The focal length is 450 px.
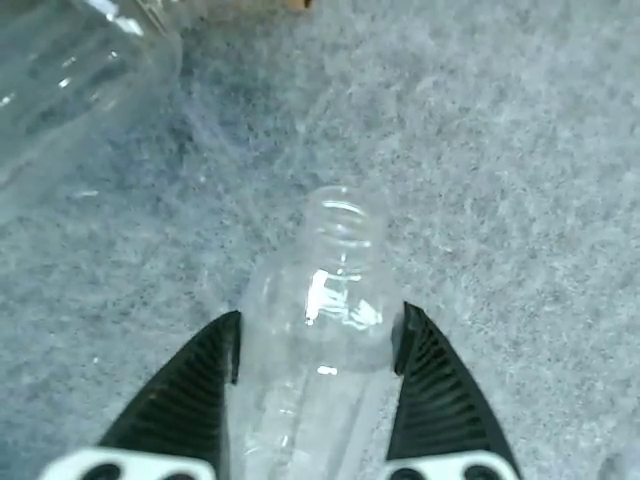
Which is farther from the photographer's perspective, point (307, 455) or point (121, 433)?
point (307, 455)

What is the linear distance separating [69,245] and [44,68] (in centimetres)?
5.7

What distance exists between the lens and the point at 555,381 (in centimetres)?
19.4

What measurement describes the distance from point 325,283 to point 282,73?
74mm

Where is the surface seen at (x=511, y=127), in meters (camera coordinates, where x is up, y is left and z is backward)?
(0.044, -0.070, -0.175)

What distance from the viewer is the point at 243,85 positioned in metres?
0.155

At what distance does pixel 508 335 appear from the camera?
0.615 ft

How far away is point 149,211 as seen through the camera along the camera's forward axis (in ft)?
0.510

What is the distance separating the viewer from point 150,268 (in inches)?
6.21

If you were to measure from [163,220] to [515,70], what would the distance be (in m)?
0.142

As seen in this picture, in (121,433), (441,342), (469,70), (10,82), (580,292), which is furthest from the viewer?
(580,292)

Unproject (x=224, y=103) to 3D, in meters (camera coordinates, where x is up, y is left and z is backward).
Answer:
(0.047, 0.037, -0.155)

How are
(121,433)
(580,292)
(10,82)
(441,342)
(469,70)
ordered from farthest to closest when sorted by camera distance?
(580,292), (469,70), (10,82), (441,342), (121,433)

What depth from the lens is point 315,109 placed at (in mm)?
161

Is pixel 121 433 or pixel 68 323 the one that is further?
pixel 68 323

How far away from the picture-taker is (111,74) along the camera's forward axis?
0.485 feet

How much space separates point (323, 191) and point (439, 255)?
5.2cm

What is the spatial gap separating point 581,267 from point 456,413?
132 mm

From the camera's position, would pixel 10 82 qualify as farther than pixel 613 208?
No

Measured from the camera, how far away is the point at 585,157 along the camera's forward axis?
0.600 ft

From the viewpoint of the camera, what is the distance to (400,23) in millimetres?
163

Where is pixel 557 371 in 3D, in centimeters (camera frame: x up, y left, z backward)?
(-5.6, -9.7, -19.4)

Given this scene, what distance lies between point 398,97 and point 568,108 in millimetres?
70
